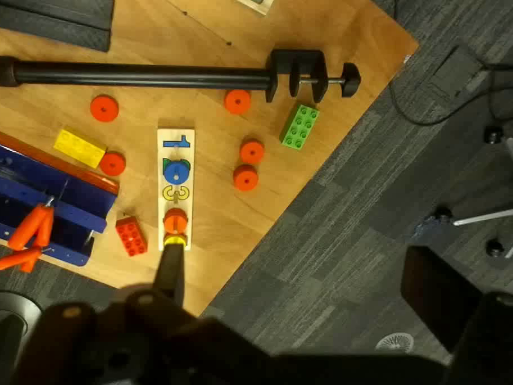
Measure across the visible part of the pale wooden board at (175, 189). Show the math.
Physical span ≈ 5.4 cm
Endpoints: (157, 189), (193, 189)
Span in pixels = 193 - 157 = 36 px
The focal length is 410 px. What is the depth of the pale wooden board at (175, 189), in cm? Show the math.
Distance from the camera = focal length * physical span / span in pixels = 410 * 5.4 / 36 = 61.5 cm
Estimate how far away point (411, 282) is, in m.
0.15
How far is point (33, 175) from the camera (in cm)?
57.8
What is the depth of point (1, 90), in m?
0.55
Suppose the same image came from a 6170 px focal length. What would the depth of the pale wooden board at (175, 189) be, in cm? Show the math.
Distance from the camera = focal length * physical span / span in pixels = 6170 * 5.4 / 36 = 925.5 cm
